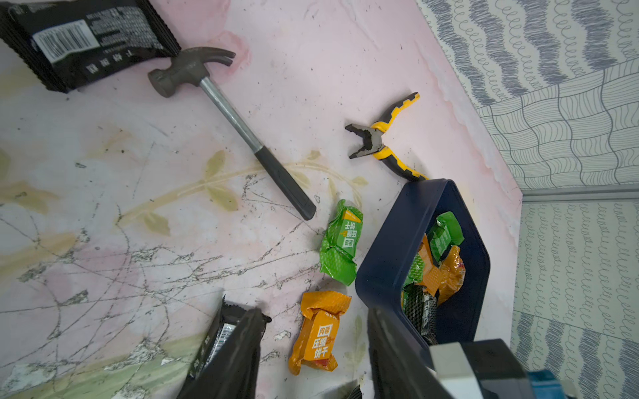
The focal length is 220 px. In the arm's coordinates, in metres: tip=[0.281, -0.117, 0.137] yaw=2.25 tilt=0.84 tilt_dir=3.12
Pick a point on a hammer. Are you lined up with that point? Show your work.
Hammer: pixel (235, 114)
Spot straight below the gripper: (233, 274)
Gap right in the image ≈ -0.009 m
Gap up in the image ≈ 0.124 m
Image right, in the arm's axes = (cos(yaw), sin(yaw)) = (cos(2.25), sin(2.25)) = (-0.628, 0.778)
Image up, in the arm's axes = (-sin(yaw), cos(yaw)) = (-0.778, -0.628)
Move = gap right × image right + gap up × image up = -0.009 × (-0.628, 0.778) + 0.124 × (-0.778, -0.628) = (-0.091, -0.085) m
Goal = tip + move = (0.281, -0.117) + (-0.091, -0.085) = (0.190, -0.202) m
Distance to move = √((-0.091)² + (-0.085)²) = 0.125 m
Lined up (within 0.02 m)? 0.125 ≥ 0.02, so no
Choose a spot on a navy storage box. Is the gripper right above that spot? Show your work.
Navy storage box: pixel (384, 263)
Spot straight below the gripper: (233, 274)
Gap right in the image ≈ 0.159 m
Gap up in the image ≈ -0.001 m
Image right, in the arm's axes = (cos(yaw), sin(yaw)) = (cos(2.25), sin(2.25)) = (-0.628, 0.778)
Image up, in the arm's axes = (-sin(yaw), cos(yaw)) = (-0.778, -0.628)
Move = gap right × image right + gap up × image up = 0.159 × (-0.628, 0.778) + (-0.001) × (-0.778, -0.628) = (-0.099, 0.124) m
Goal = tip + move = (0.281, -0.117) + (-0.099, 0.124) = (0.182, 0.007) m
Distance to move = √((-0.099)² + 0.124²) = 0.159 m
Lined up (within 0.02 m)? 0.159 ≥ 0.02, so no
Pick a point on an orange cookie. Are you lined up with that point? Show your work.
Orange cookie: pixel (317, 332)
Spot straight below the gripper: (233, 274)
Gap right in the image ≈ 0.074 m
Gap up in the image ≈ -0.055 m
Image right, in the arm's axes = (cos(yaw), sin(yaw)) = (cos(2.25), sin(2.25)) = (-0.628, 0.778)
Image up, in the arm's axes = (-sin(yaw), cos(yaw)) = (-0.778, -0.628)
Move = gap right × image right + gap up × image up = 0.074 × (-0.628, 0.778) + (-0.055) × (-0.778, -0.628) = (-0.004, 0.092) m
Goal = tip + move = (0.281, -0.117) + (-0.004, 0.092) = (0.277, -0.025) m
Distance to move = √((-0.004)² + 0.092²) = 0.092 m
Lined up (within 0.02 m)? 0.092 ≥ 0.02, so no
